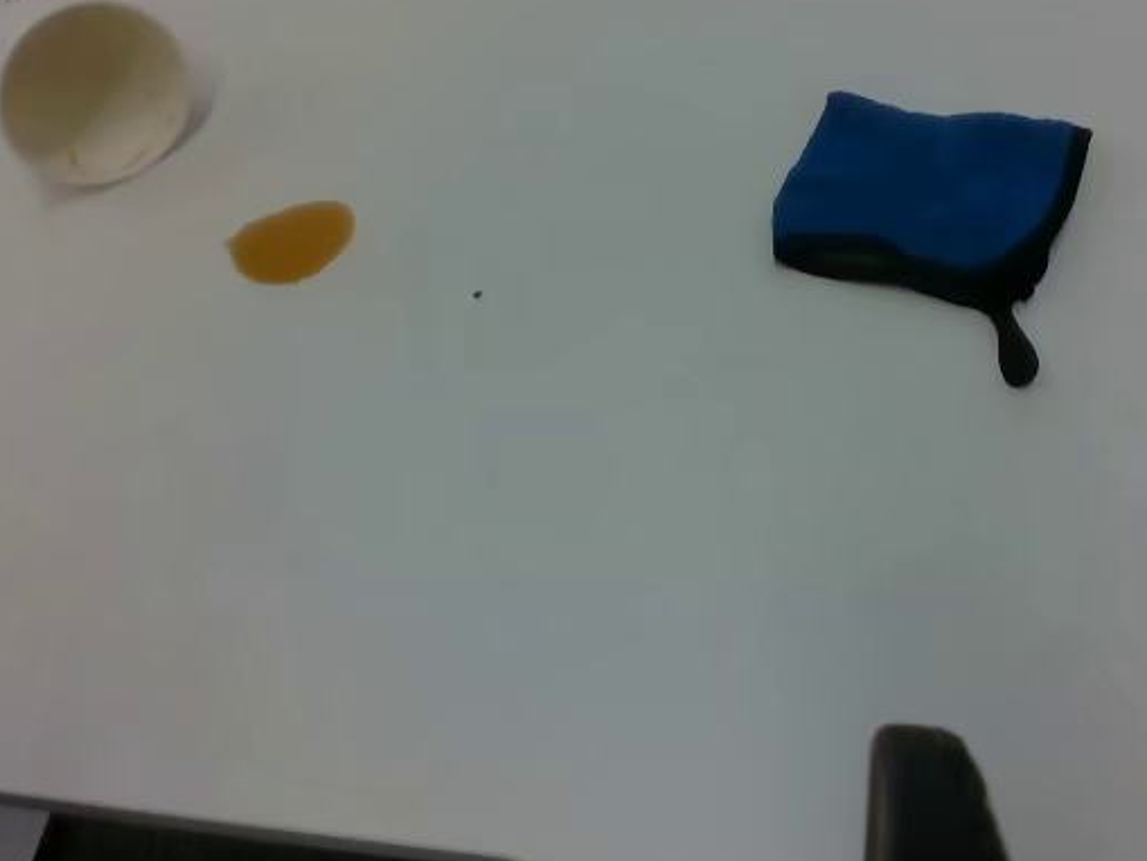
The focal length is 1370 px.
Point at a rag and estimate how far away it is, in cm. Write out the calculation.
Pixel: (931, 197)
Edge pixels: (778, 194), (1048, 255)
Size in pixels = sqrt((1048 - 778)^2 + (255 - 194)^2) = 277 px
Physical size ≈ 11.8 cm
Depth = focal length * physical size / size in pixels = 1370 * 11.8 / 277 = 58.4 cm
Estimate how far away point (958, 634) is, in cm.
50.2
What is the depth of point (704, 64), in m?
0.669
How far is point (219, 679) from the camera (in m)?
0.516
